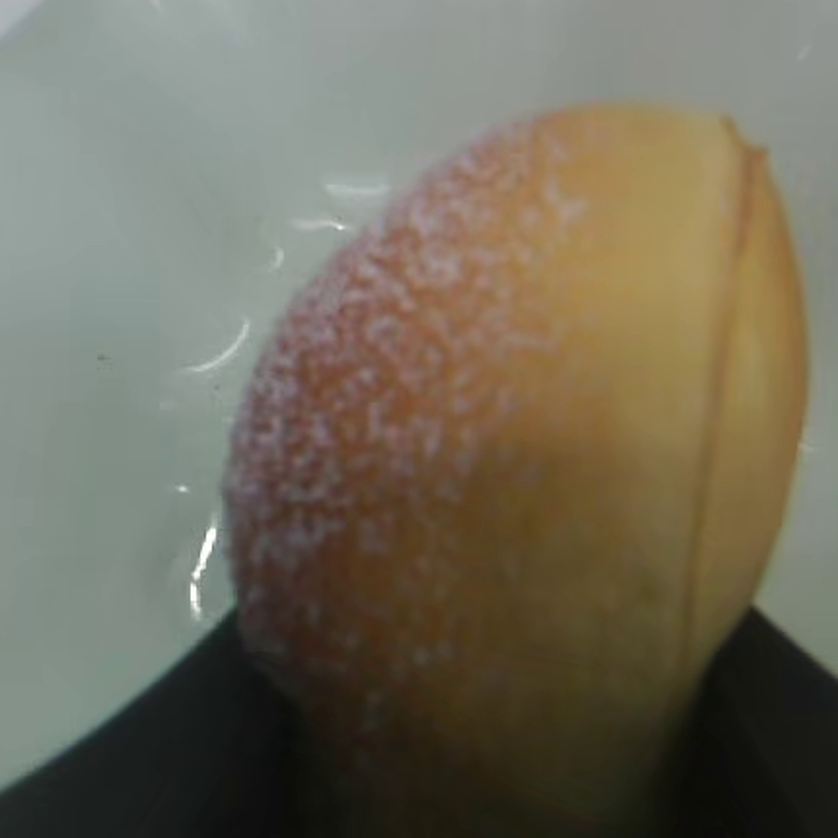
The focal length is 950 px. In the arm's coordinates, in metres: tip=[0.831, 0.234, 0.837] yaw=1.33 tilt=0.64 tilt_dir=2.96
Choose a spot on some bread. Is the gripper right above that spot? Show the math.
Bread: at (531, 469)
Spot straight below the gripper: (489, 591)
Gap right in the image ≈ 0.005 m
Gap up in the image ≈ 0.009 m
Image right, in the arm's axes = (cos(yaw), sin(yaw)) = (cos(1.33), sin(1.33)) = (0.238, 0.971)
Image up, in the arm's axes = (-sin(yaw), cos(yaw)) = (-0.971, 0.238)
Move = gap right · image right + gap up · image up = 0.005 · (0.238, 0.971) + 0.009 · (-0.971, 0.238) = (-0.008, 0.007) m
Goal = tip + move = (0.831, 0.234) + (-0.008, 0.007) = (0.823, 0.241) m
Distance to move = √((-0.008)² + 0.007²) = 0.011 m
Lined up (within 0.02 m)? 0.011 < 0.02, so yes
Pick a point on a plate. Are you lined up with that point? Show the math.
Plate: at (24, 350)
Spot straight below the gripper: (489, 591)
Gap right in the image ≈ -0.084 m
Gap up in the image ≈ 0.041 m
Image right, in the arm's axes = (cos(yaw), sin(yaw)) = (cos(1.33), sin(1.33)) = (0.238, 0.971)
Image up, in the arm's axes = (-sin(yaw), cos(yaw)) = (-0.971, 0.238)
Move = gap right · image right + gap up · image up = -0.084 · (0.238, 0.971) + 0.041 · (-0.971, 0.238) = (-0.060, -0.072) m
Goal = tip + move = (0.831, 0.234) + (-0.060, -0.072) = (0.771, 0.162) m
Distance to move = √((-0.060)² + (-0.072)²) = 0.094 m
Lined up (within 0.02 m)? 0.094 ≥ 0.02, so no
